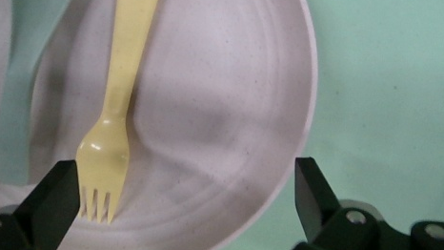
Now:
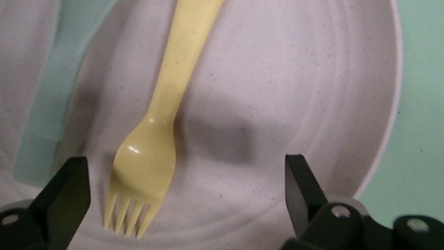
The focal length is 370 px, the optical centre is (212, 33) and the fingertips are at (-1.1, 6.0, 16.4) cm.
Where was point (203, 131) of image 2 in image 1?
[154, 125]
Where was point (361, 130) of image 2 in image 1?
[292, 113]
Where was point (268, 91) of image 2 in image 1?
[209, 84]
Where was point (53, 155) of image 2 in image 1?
[22, 156]
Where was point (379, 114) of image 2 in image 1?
[304, 98]
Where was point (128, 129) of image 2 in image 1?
[86, 128]
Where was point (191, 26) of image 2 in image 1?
[130, 34]
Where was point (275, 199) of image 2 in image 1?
[226, 181]
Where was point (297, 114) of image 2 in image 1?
[239, 103]
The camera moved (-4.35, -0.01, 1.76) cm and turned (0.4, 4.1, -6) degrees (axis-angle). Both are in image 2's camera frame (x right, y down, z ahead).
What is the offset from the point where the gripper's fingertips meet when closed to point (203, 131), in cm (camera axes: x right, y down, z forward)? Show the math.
Match in image 1: (154, 125)
Lens distortion: small
Corrected for the turn = (154, 125) rotated by (-0.4, -4.1, 6) degrees = (117, 121)
Disparity in x = 117 − 203 = -86 px
Pixels from centre = 117 − 212 = -95 px
Depth = (focal length × move right − pixels from centre × move ahead) / disparity = (370 × (-4.35) − (-95) × 1.76) / (-86) = (-1609.5 − (-167.2)) / (-86) = -1442.3 / (-86) = 16.8 cm
Right of the camera = (x − centre x) × depth / focal length = (203 − 212) × 16.8 / 370 = -0.4 cm
Down from the camera = (y − centre y) × depth / focal length = (131 − 33) × 16.8 / 370 = 4.4 cm
From the fingertips = (right, down, depth) − fingertips = (-0.4, 4.4, 16.8) − (-1.1, 6.0, 16.4) = (0.7, -1.6, 0.4) cm
Between the fingers? maybe
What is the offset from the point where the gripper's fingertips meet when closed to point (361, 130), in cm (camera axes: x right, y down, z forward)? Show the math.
Match in image 1: (292, 113)
Lens distortion: small
Corrected for the turn = (292, 113) rotated by (-0.4, -4.1, 6) degrees = (256, 121)
Disparity in x = 256 − 361 = -105 px
Pixels from centre = 256 − 212 = 44 px
Depth = (focal length × move right − pixels from centre × move ahead) / disparity = (370 × (-4.35) − 44 × 1.76) / (-105) = (-1609.5 − 77.44) / (-105) = -1686.94 / (-105) = 16.1 cm
Right of the camera = (x − centre x) × depth / focal length = (361 − 212) × 16.1 / 370 = 6.5 cm
Down from the camera = (y − centre y) × depth / focal length = (130 − 33) × 16.1 / 370 = 4.2 cm
From the fingertips = (right, down, depth) − fingertips = (6.5, 4.2, 16.1) − (-1.1, 6.0, 16.4) = (7.6, -1.8, -0.3) cm
Between the fingers? no
